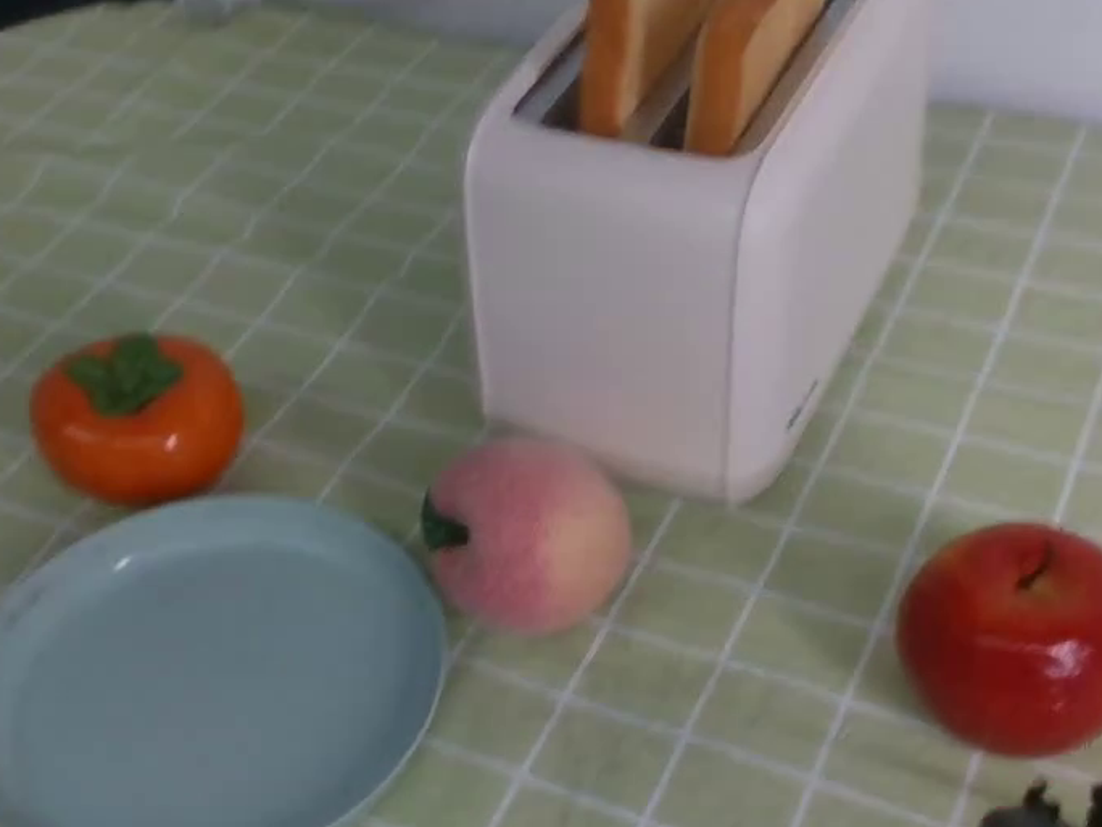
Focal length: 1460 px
Between the plate at (x=205, y=666) and the persimmon, the tinier object in reality is the persimmon.
Vertical direction in the photo, the plate at (x=205, y=666) to the persimmon: up.
To be horizontally centred in the photo, the persimmon would need to move right.
For it to be horizontally centred in the picture, the plate at (x=205, y=666) would have to travel to the right.
